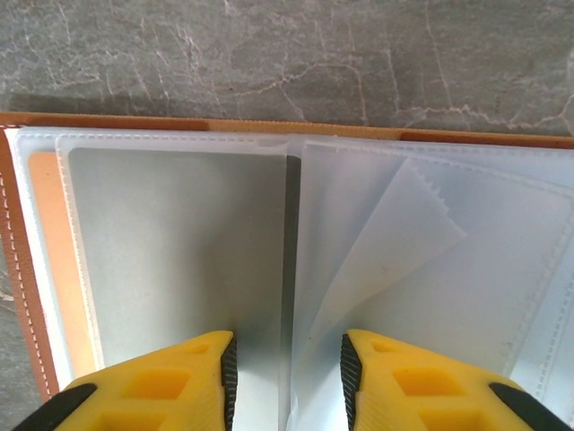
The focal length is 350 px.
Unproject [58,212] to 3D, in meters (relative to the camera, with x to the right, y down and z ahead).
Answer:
(-0.058, 0.000, 0.087)

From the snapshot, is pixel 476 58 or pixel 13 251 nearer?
pixel 476 58

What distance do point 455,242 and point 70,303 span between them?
0.100 metres

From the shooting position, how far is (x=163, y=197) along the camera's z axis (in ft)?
0.272

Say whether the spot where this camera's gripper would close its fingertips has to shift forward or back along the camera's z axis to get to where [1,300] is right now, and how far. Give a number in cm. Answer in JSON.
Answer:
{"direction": "forward", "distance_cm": 1.7}

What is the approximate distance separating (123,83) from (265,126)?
1.44 inches

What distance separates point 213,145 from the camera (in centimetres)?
7.9

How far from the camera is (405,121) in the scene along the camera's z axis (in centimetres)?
7.8

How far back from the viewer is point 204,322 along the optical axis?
9.2 centimetres

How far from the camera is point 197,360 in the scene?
7.3 cm

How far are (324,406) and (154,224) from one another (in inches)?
2.67

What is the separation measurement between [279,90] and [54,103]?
59 millimetres

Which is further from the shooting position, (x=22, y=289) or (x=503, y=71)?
(x=22, y=289)

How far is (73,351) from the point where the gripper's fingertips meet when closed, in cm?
6.4

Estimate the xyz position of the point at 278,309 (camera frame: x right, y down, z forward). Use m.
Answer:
(-0.003, 0.024, 0.088)

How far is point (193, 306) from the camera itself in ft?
0.298

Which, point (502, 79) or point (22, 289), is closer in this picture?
point (502, 79)

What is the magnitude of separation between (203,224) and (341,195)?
3.3 cm

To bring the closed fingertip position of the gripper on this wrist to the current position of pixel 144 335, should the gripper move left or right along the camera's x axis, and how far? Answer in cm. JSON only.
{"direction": "left", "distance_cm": 4.0}

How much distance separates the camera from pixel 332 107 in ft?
0.261

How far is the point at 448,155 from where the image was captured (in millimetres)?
74

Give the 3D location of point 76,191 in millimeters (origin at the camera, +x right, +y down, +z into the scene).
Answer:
(-52, -5, 84)

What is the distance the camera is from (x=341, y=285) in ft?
0.277

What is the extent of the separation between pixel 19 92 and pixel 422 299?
0.114 meters

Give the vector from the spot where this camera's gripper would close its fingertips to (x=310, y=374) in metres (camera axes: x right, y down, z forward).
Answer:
(0.005, 0.009, 0.001)
